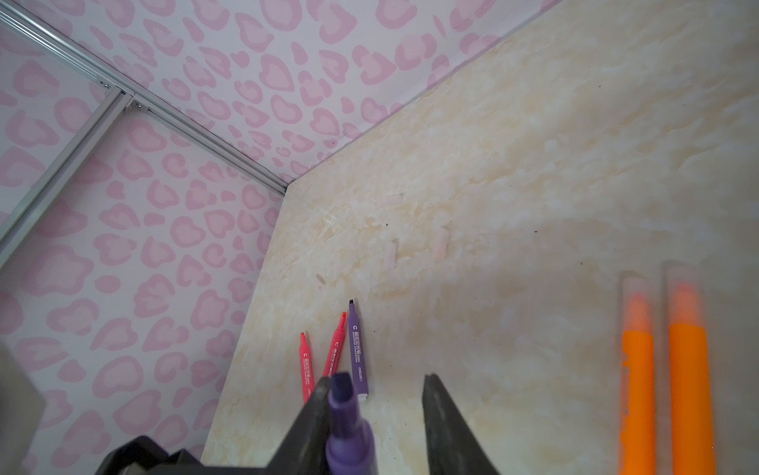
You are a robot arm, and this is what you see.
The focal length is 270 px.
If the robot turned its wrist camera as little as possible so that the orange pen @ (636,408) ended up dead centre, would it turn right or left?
right
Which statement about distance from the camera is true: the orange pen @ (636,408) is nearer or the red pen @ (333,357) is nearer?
the orange pen is nearer
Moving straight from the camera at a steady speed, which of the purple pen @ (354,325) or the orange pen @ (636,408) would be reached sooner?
the orange pen
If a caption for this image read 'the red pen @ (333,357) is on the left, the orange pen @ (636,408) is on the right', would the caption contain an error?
no
